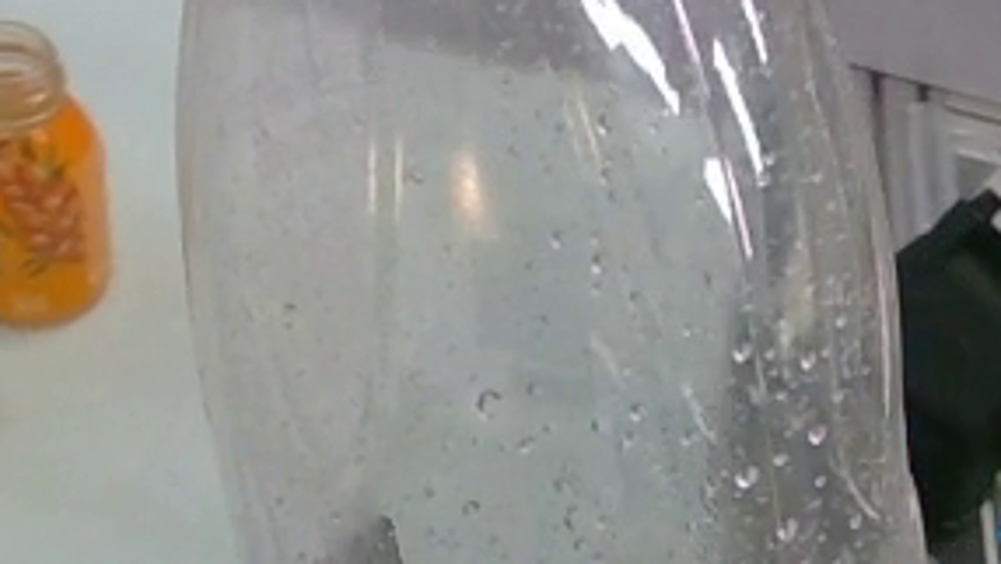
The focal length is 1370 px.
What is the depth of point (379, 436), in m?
0.09
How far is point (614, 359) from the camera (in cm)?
8.9
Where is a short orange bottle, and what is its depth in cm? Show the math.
Position in the image: (12, 148)
Endpoints: (1, 21), (32, 328)
Size in the image = √((32 - 1)² + (328 - 21)²) = 309 px
True size ≈ 12.1 cm
Depth = focal length × true size / size in the image = 1370 × 12.1 / 309 = 53.6 cm
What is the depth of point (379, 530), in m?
0.09
